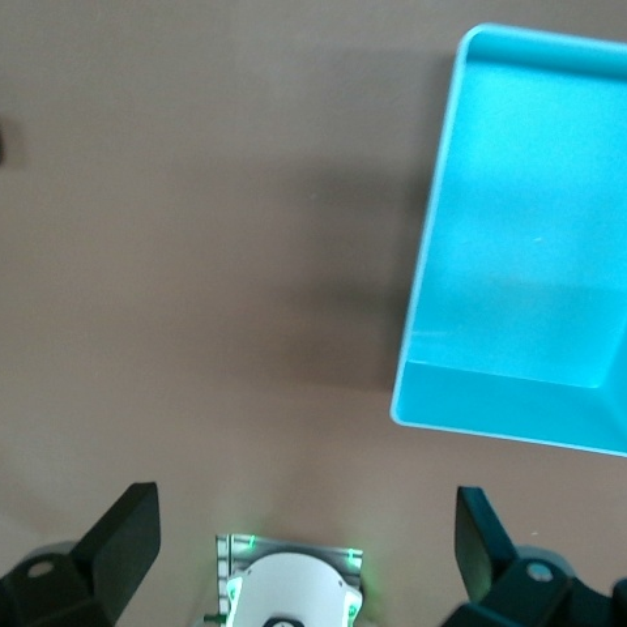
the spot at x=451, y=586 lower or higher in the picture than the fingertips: Lower.
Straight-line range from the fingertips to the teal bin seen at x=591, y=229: 41.4 cm.
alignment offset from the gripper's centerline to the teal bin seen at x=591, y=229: Right 24.4 cm, then up 10.4 cm.
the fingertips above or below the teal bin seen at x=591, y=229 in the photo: Below.
